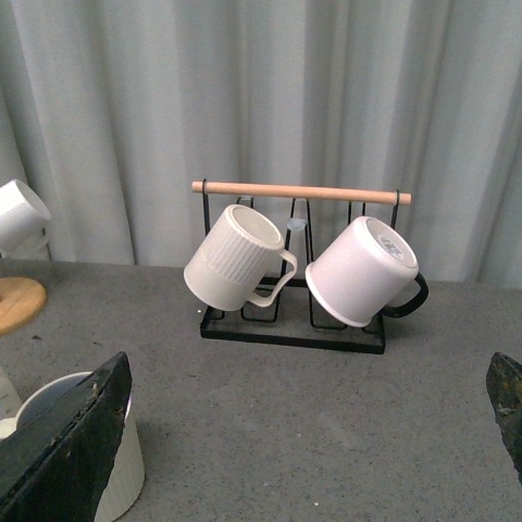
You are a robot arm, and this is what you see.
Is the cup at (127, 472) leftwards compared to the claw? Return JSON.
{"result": true}
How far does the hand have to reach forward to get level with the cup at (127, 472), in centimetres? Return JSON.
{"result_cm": 13.3}
